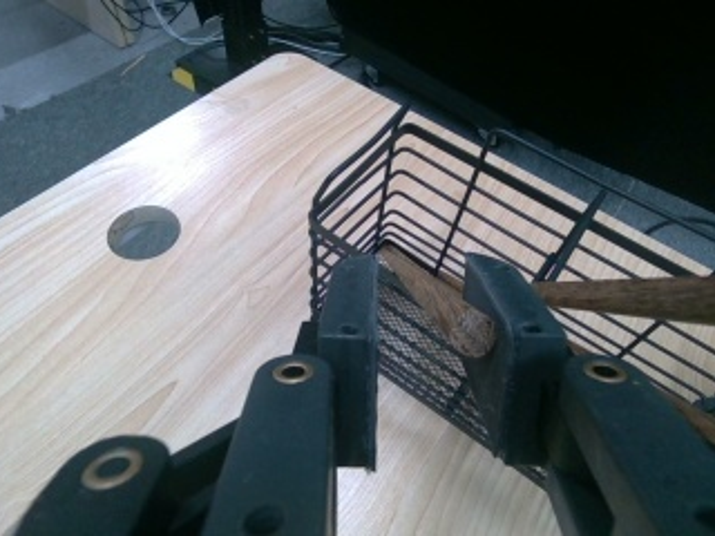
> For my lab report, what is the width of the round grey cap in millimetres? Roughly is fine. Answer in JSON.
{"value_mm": 48}
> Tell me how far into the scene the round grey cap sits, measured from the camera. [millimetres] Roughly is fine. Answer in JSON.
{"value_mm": 347}
